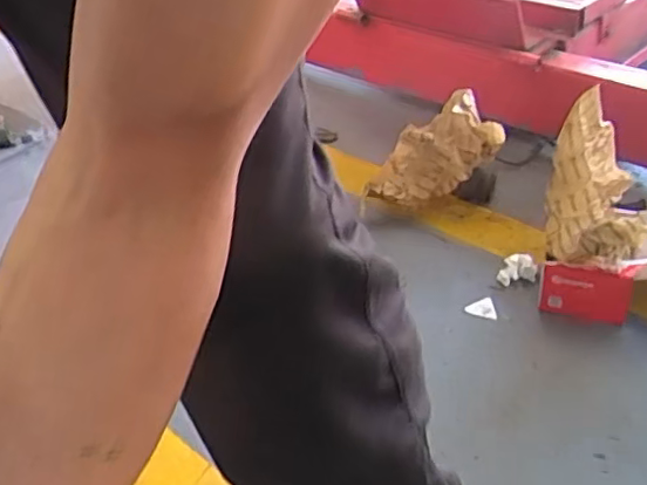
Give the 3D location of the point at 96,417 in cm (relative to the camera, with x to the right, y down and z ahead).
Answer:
(-9.5, 7.4, 30.5)

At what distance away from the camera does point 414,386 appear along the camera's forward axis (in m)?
0.482

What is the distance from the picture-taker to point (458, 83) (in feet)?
4.667

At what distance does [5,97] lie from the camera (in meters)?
1.759

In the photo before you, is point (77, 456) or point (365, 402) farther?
point (365, 402)

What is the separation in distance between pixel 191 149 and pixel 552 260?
2.486 ft

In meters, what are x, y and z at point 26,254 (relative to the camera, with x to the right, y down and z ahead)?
(-0.125, 0.005, 0.307)

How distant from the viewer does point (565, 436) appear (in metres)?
0.840

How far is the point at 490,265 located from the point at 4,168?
1.032m

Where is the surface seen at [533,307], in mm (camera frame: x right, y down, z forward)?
(302, 93, 999)

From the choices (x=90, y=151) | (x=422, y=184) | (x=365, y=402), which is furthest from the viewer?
(x=422, y=184)

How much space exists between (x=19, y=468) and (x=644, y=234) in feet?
2.512

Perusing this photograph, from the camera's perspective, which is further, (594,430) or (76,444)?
(594,430)

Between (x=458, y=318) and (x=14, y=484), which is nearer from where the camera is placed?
(x=14, y=484)

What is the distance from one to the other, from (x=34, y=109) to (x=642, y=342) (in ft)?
4.719

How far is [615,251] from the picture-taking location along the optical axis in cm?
89.5

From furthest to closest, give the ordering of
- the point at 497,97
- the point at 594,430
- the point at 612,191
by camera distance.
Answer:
the point at 497,97
the point at 612,191
the point at 594,430

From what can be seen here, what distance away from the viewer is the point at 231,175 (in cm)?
30.7

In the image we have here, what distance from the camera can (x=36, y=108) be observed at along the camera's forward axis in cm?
173.6

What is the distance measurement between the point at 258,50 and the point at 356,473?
291 mm

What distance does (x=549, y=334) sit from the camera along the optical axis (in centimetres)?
96.6

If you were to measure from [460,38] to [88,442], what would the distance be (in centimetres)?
118.8

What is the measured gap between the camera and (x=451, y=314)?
3.392 feet
